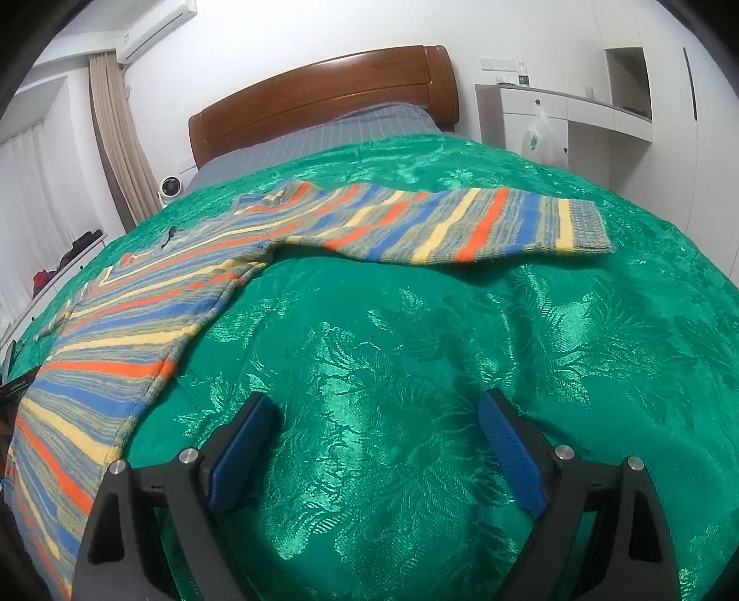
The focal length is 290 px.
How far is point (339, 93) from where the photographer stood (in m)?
1.33

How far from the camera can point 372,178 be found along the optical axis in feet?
1.18

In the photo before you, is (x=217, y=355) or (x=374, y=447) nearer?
(x=374, y=447)

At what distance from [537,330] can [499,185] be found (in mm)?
226

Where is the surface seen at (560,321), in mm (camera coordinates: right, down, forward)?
(82, 2, 104)

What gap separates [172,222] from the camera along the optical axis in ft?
1.75

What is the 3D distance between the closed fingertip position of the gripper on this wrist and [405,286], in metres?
0.06

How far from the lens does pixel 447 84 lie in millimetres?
1242

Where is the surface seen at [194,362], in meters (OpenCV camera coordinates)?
(-0.095, 0.024, 0.128)

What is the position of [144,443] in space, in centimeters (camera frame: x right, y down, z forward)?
(-10.4, 5.8, 8.8)

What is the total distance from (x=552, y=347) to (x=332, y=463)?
0.305 ft

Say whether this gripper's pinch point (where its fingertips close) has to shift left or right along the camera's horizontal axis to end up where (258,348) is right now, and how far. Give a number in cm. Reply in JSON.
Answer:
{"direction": "left", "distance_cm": 5.6}

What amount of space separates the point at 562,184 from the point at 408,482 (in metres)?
0.33

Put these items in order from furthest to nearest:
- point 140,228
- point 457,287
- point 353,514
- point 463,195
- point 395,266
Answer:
point 140,228 → point 463,195 → point 395,266 → point 457,287 → point 353,514

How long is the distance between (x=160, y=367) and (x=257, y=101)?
201.3 cm

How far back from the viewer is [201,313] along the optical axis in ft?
0.52

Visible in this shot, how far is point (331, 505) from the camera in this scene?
2.75 inches

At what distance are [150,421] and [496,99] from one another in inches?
69.38

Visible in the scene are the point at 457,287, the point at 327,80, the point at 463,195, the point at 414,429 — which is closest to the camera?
the point at 414,429

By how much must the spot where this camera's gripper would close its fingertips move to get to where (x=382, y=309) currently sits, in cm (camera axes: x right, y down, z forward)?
(0.3, -4.0, 0.7)

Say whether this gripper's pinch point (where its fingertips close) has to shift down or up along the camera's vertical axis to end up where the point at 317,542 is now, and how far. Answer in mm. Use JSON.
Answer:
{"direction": "down", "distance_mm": 28}

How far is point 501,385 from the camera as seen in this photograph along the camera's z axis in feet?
0.32

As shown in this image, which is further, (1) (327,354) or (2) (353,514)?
(1) (327,354)

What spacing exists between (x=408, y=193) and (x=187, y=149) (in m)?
2.40

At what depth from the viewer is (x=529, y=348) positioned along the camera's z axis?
0.10 metres

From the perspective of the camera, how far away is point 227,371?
120mm
